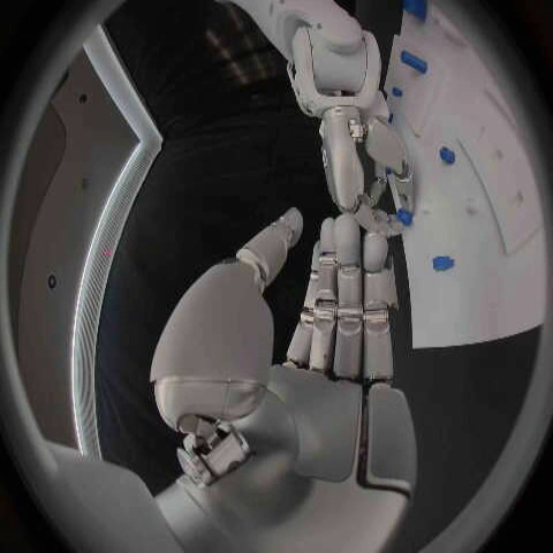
Query: please estimate depth for point (x=161, y=195)
Answer in m. Tell me briefly.
Result: Around 0.947 m.
Query: What is the depth value of point (x=304, y=134)? Answer in m. Tell me briefly.
Result: Roughly 0.812 m.
Query: If I'm looking through this camera, how far away is point (x=172, y=289)? Answer in m. Tell me briefly.
Result: Roughly 0.703 m.
Query: Is the distance from the camera to point (x=184, y=188) smaller than the distance from the camera to point (x=181, y=266)? (Y/N)
Result: N.
Query: Give me the range from the camera to point (x=163, y=264). Answer in m. Tell me briefly.
Result: About 0.760 m.
